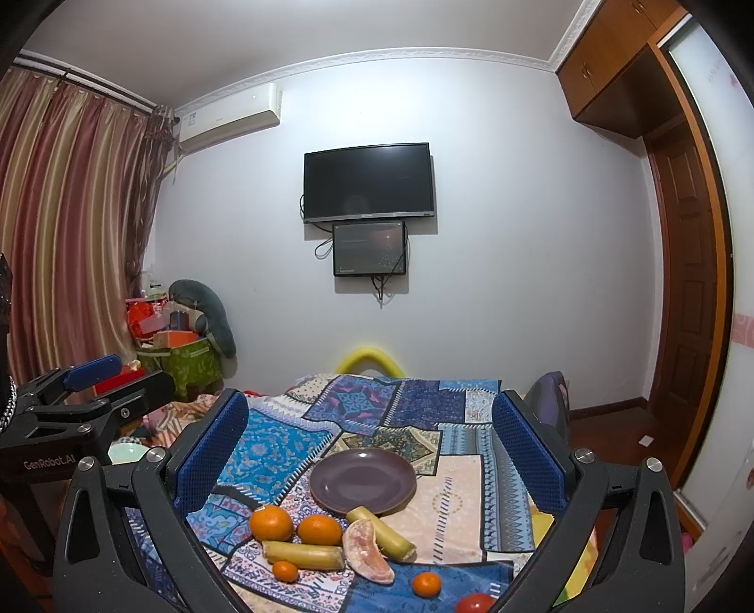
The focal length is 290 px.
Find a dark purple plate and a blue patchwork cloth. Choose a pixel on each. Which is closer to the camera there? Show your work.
Dark purple plate: pixel (370, 477), depth ≈ 49.3 cm
Blue patchwork cloth: pixel (354, 403), depth ≈ 81.1 cm
Compare the depths: 49.3 < 81.1
Answer: dark purple plate
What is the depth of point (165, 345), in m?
1.37
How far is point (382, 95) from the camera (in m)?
1.47
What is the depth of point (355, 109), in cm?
150.3
